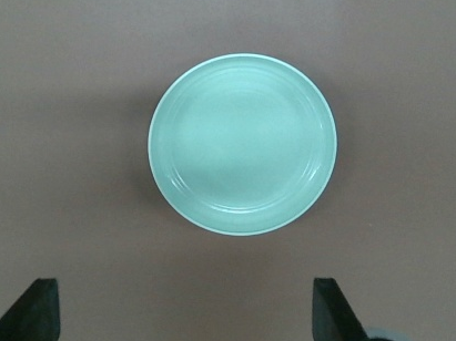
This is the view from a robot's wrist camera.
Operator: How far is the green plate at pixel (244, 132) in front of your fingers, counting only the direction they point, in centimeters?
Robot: 30.7
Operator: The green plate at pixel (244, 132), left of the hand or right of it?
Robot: right
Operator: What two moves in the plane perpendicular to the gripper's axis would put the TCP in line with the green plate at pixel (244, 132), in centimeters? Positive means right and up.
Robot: 4.3, 2.8
